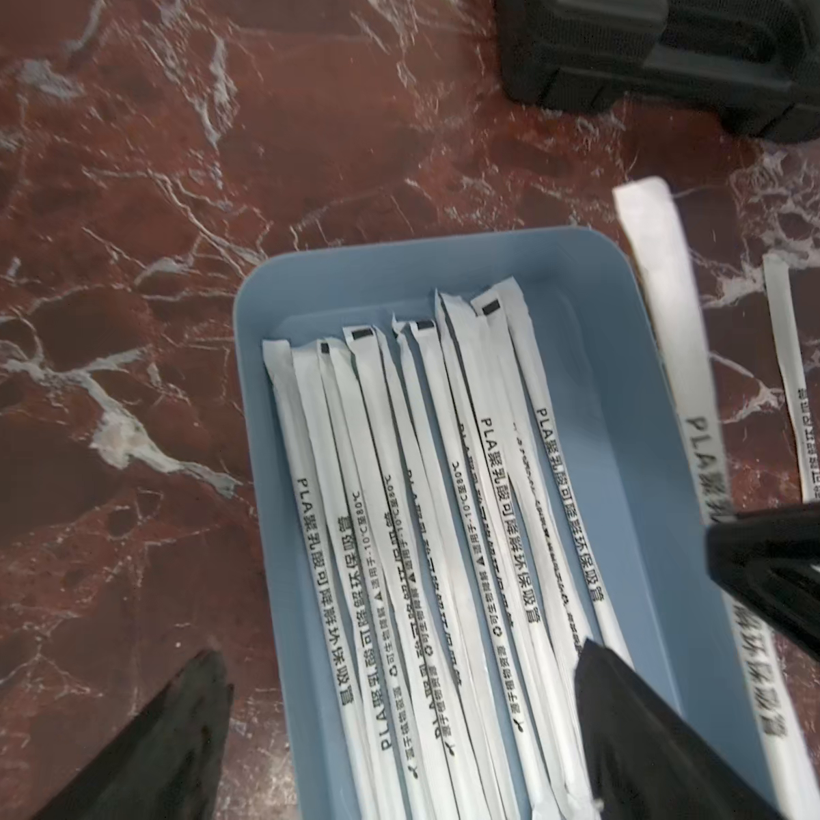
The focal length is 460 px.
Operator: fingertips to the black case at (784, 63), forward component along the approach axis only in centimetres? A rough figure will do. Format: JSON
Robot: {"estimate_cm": 26}
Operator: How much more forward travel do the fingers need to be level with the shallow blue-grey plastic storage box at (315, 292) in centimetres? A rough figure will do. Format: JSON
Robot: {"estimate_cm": 15}
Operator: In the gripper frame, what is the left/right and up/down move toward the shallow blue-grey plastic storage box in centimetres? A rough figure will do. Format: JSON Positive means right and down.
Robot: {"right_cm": -4, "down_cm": -4}
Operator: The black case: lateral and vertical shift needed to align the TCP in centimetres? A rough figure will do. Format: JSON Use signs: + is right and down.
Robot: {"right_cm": 22, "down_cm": -13}
